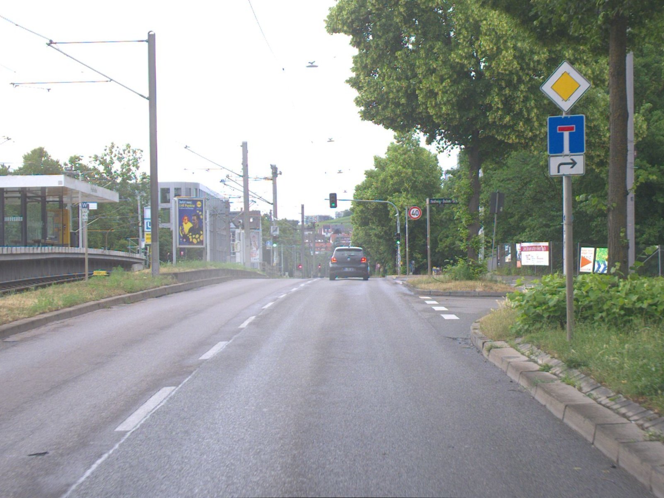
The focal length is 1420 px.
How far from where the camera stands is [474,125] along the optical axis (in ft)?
127

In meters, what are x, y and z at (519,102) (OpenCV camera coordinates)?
(4.87, -3.78, 36.86)

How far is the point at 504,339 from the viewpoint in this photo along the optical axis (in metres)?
17.8

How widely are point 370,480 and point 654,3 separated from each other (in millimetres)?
9559

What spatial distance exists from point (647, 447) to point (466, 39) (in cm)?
3112

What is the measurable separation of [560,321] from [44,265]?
33.3m

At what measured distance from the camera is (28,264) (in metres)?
45.9

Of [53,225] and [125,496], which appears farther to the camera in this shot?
[53,225]

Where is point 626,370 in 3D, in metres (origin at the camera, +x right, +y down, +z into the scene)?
(2.55, 1.05, 12.30)

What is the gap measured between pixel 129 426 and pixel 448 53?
28043 mm

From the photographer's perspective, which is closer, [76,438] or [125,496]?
[125,496]

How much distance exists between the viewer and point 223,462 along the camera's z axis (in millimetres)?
9209

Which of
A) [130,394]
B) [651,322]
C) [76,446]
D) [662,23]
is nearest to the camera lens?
[76,446]

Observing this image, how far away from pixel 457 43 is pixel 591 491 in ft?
101

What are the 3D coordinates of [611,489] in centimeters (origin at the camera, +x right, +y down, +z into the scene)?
(165, 140, 837)

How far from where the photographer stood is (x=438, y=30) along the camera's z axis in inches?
1492

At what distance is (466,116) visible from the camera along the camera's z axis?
1458 inches

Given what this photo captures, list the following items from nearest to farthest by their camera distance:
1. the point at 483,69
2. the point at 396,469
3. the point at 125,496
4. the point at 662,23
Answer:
the point at 125,496
the point at 396,469
the point at 662,23
the point at 483,69

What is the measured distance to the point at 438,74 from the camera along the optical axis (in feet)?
123

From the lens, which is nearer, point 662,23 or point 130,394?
point 130,394

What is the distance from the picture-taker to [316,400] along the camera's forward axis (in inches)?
497

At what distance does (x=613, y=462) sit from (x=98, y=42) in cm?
3505

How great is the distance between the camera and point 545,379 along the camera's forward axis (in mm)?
13454
